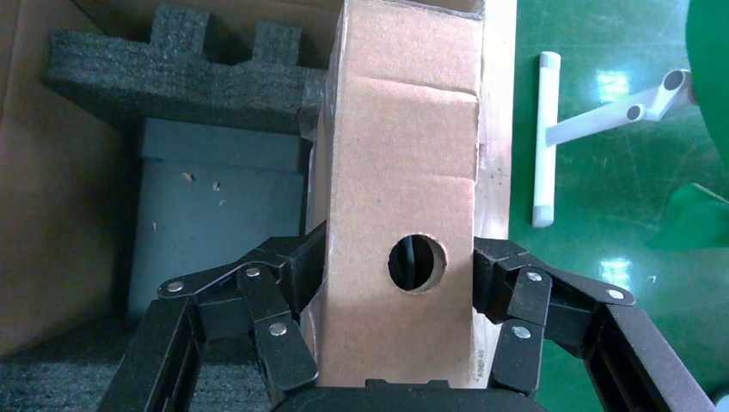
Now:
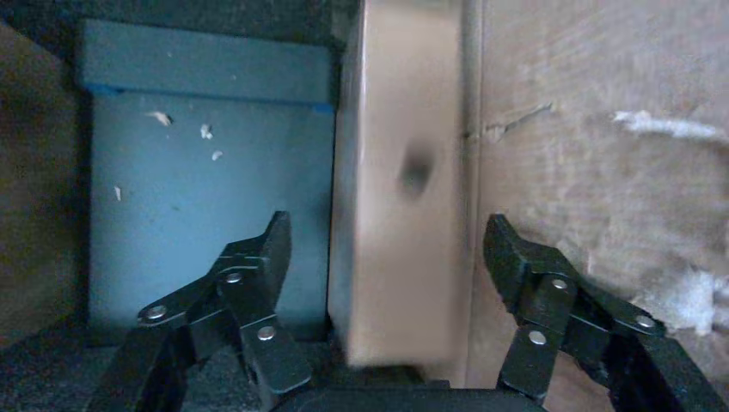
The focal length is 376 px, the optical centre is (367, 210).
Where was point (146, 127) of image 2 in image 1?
[176, 183]
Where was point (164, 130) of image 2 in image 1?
[188, 185]
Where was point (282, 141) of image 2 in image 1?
[267, 195]
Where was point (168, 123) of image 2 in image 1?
[191, 180]
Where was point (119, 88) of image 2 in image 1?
[161, 159]
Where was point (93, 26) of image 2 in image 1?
[150, 121]
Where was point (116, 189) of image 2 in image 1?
[153, 223]
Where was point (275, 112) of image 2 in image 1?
[263, 175]
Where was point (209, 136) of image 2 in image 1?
[218, 189]
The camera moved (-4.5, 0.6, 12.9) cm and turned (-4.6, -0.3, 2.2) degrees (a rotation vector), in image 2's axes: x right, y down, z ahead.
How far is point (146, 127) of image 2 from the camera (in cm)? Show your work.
Match in image 1: (176, 183)
Lens distortion: small
Without the rotation = (176, 183) rotated by (4.6, 0.3, -2.2) degrees = (175, 160)
Disparity in y = 160 - 127 = 33 px
Pixels from centre = 160 - 210 = -50 px
Depth = (focal length * move down - pixels from centre * move ahead) / disparity = (376 * 0.6 - (-50) * 12.9) / 33 = (225.6 - (-645)) / 33 = 870.6 / 33 = 26.4 cm
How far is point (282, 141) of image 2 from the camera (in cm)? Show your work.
Match in image 1: (267, 195)
Lens distortion: small
Without the rotation = (267, 195) rotated by (4.6, 0.3, -2.2) degrees = (267, 168)
Disparity in y = 168 - 141 = 27 px
Pixels from centre = 168 - 210 = -42 px
Depth = (focal length * move down - pixels from centre * move ahead) / disparity = (376 * 0.6 - (-42) * 12.9) / 27 = (225.6 - (-541.8)) / 27 = 767.4 / 27 = 28.4 cm
